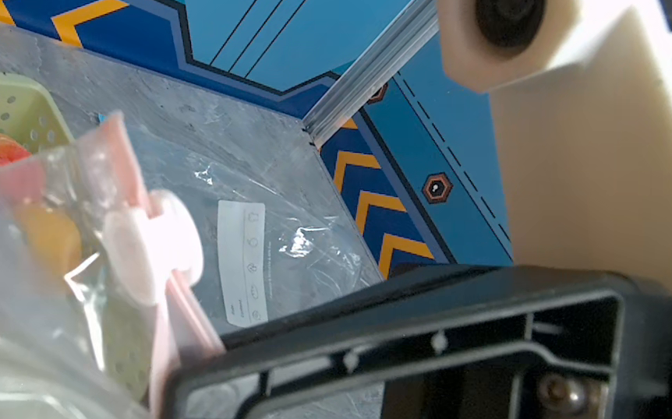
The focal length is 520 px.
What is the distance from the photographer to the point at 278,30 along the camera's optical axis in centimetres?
76.6

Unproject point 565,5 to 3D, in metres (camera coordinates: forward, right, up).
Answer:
(0.117, 0.042, 0.036)

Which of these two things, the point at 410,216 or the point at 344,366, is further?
the point at 410,216

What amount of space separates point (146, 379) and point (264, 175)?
0.633 m

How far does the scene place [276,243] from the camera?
25.05 inches

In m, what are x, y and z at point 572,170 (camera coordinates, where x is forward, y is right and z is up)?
(0.134, 0.051, 0.007)

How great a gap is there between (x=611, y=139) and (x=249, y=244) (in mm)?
497

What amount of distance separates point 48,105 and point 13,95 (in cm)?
2.5

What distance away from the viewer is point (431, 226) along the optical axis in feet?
2.821

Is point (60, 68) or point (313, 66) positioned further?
point (313, 66)

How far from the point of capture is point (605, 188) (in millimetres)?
130

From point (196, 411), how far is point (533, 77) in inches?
4.02

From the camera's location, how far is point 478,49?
13.6 centimetres

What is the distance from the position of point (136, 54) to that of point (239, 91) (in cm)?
19.4

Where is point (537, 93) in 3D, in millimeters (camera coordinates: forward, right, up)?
(135, 44, 24)

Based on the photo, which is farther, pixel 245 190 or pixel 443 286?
pixel 245 190

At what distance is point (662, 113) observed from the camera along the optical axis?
11.8 cm

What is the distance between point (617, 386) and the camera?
0.096 m

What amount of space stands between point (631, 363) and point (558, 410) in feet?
0.044

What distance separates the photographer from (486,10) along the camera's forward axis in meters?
0.134

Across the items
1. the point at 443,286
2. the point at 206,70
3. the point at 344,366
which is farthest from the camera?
the point at 206,70

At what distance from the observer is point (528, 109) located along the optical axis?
0.138 meters

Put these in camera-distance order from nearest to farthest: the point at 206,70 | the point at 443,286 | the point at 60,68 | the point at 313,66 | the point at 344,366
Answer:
the point at 344,366
the point at 443,286
the point at 60,68
the point at 206,70
the point at 313,66
